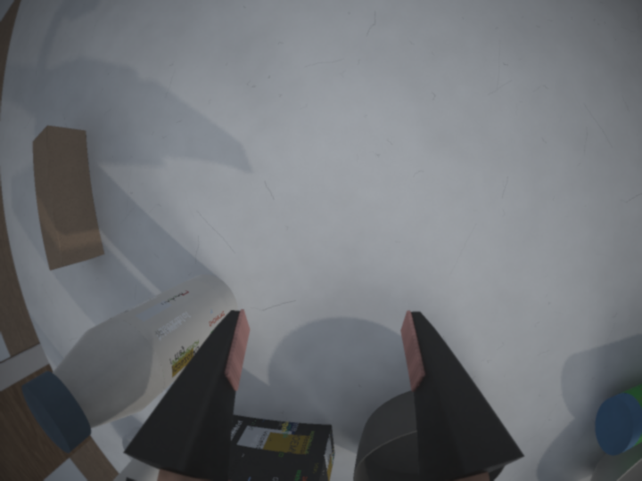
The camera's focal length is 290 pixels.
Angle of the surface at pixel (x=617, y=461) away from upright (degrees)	36
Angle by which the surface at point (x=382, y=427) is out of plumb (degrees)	3
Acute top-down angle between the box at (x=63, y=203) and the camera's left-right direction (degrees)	77
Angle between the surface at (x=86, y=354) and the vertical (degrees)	18
